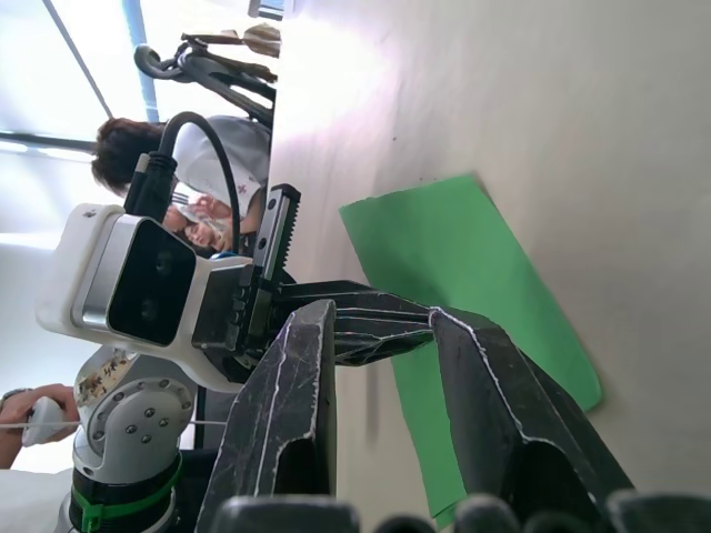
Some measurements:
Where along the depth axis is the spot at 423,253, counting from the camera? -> 159 millimeters
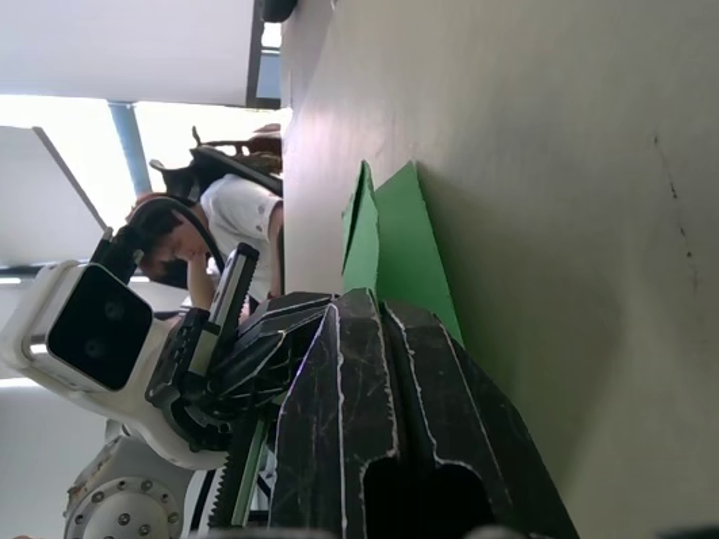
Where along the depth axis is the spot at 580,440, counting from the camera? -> 126 millimeters
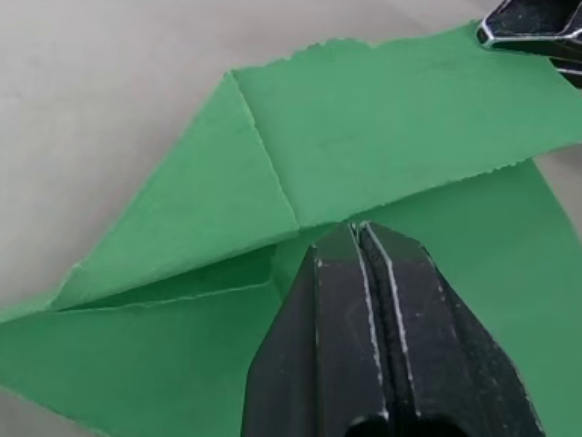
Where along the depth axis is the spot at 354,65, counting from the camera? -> 138 millimeters
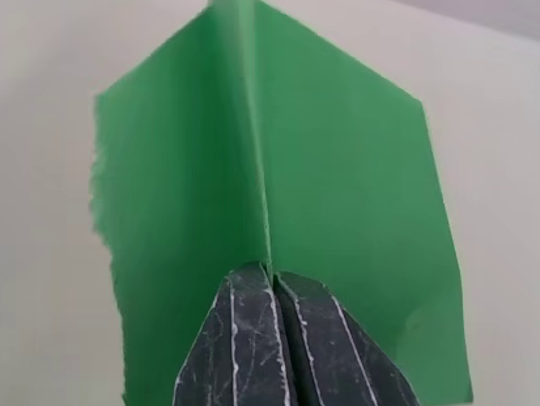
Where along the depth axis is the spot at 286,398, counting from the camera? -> 60 millimeters
